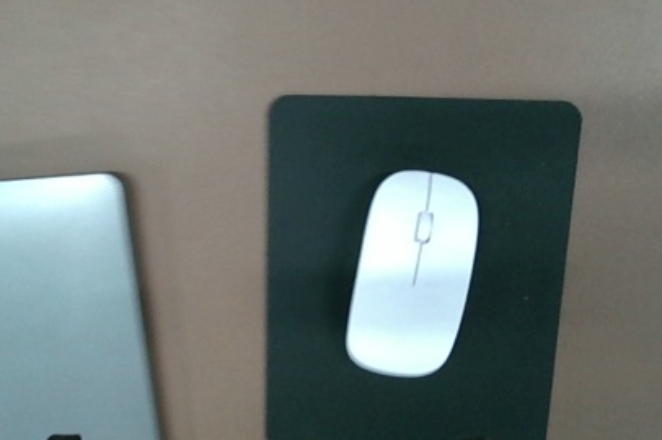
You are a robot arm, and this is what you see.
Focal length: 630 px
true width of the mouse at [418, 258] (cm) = 5.8
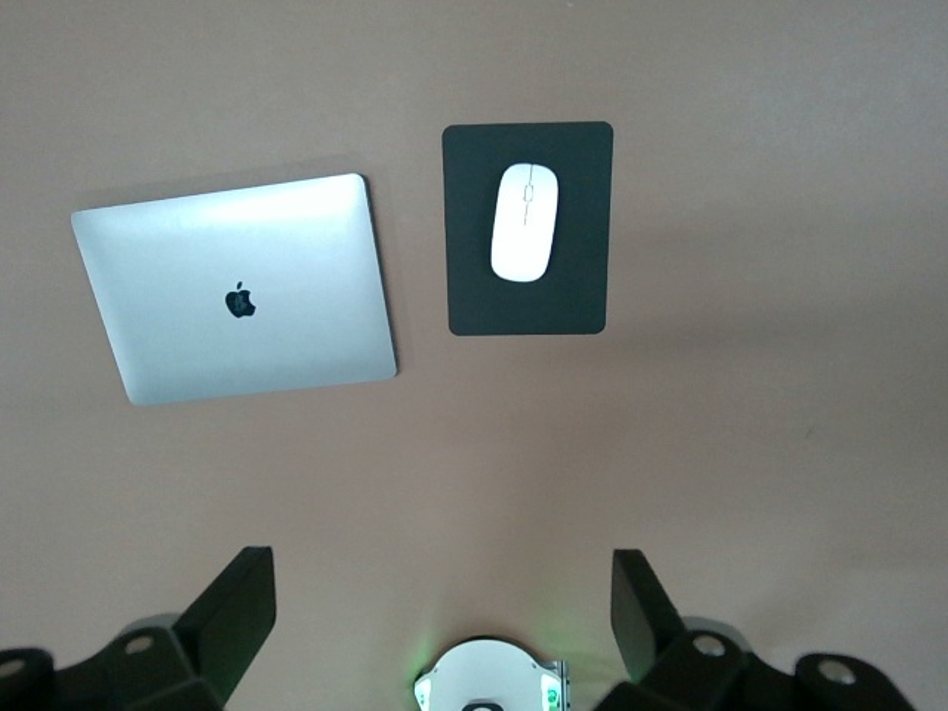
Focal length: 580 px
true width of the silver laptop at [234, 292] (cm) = 21.1
